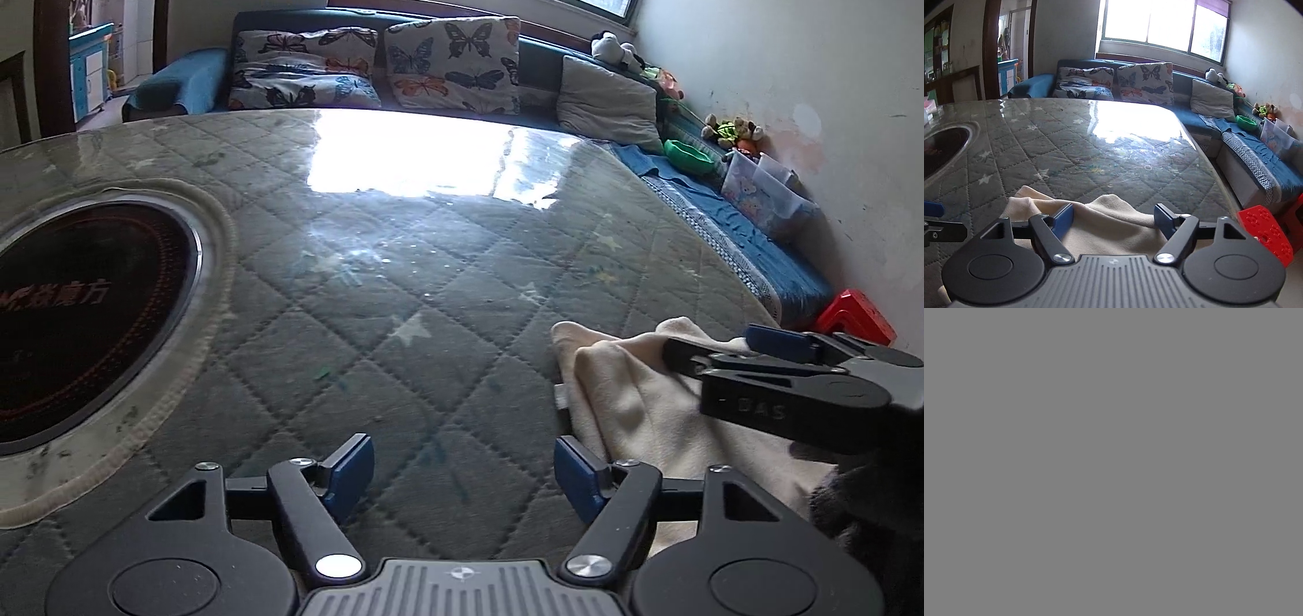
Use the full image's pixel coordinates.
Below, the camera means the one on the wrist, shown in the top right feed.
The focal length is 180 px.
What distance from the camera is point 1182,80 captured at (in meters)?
1.72

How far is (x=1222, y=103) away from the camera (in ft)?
5.46

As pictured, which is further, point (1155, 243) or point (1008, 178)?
point (1008, 178)

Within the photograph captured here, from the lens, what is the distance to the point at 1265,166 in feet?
2.99

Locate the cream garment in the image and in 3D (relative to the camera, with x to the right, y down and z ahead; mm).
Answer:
[1108,227], at (-4, 54, 145)

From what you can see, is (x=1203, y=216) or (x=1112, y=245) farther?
(x=1203, y=216)

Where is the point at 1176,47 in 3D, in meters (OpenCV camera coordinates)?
(0.972, -1.818, 2.162)

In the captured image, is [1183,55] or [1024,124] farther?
[1183,55]

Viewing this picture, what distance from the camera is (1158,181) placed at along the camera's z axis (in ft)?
0.76

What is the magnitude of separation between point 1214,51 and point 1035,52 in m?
2.69

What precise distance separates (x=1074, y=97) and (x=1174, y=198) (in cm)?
151.2

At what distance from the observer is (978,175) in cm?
19.9

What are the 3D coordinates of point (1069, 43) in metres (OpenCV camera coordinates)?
(-0.507, -1.375, 1.620)

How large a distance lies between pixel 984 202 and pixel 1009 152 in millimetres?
107

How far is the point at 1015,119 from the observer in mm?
359

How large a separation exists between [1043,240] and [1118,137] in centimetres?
27.1

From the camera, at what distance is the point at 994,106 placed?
0.43 meters

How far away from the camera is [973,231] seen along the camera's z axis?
0.13 metres
